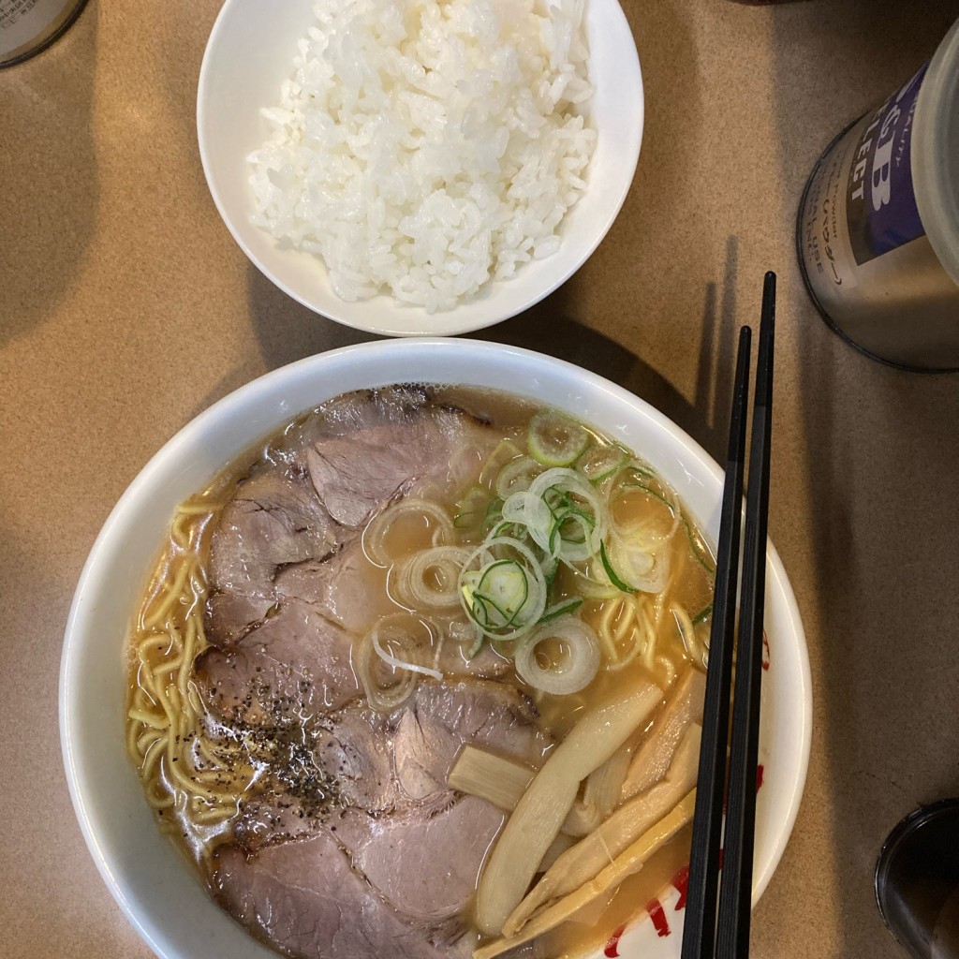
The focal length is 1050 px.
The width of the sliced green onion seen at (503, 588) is 0.024 m.
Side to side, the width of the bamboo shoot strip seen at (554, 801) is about 0.012 m.
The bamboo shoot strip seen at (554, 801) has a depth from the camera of 0.282 m.
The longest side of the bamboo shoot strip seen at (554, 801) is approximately 0.080 m.
